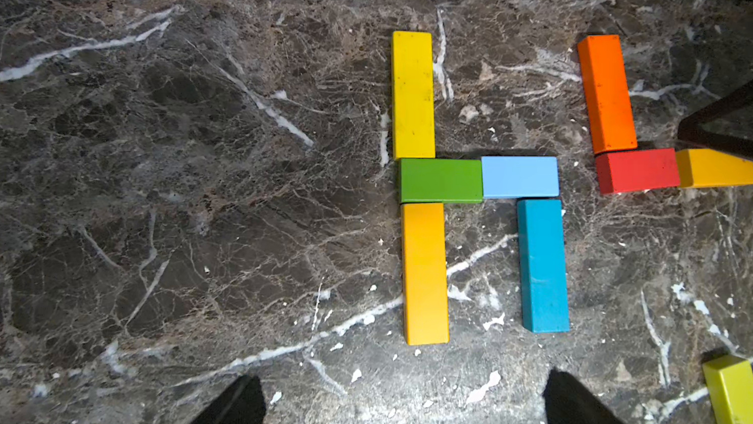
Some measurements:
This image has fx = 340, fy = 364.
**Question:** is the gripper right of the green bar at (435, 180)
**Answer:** no

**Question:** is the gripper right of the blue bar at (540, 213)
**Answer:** no

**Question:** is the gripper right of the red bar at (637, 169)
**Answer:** no

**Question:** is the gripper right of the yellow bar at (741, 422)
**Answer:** no

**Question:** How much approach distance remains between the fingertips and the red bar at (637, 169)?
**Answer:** 0.185 m

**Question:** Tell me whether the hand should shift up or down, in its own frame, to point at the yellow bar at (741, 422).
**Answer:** down

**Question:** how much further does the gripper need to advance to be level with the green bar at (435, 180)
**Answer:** 0.161 m

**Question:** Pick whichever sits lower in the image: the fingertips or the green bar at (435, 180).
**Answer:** the fingertips

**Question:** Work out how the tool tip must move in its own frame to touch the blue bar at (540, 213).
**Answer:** right: 0.105 m, down: 0.037 m and forward: 0.158 m

